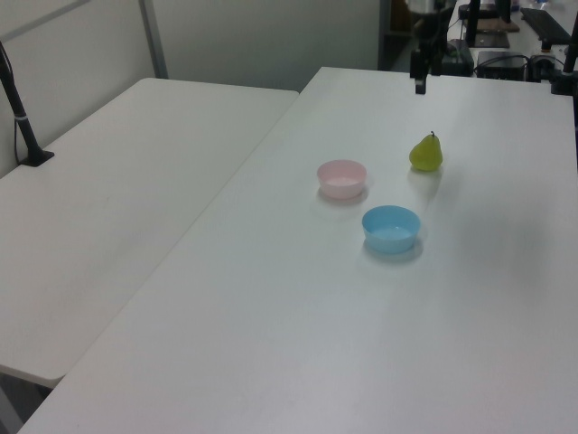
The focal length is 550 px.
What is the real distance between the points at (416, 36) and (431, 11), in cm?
6.4
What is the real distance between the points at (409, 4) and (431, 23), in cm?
5.9
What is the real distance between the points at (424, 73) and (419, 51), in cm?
4.8
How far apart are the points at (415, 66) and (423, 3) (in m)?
0.12
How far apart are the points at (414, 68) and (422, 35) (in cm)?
6.5
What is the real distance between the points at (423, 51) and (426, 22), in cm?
5.7
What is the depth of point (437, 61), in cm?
121.8
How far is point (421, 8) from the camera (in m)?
1.08
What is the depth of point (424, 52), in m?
1.11
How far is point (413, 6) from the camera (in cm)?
109.0
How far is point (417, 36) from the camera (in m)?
1.12
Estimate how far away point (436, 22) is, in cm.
109.3
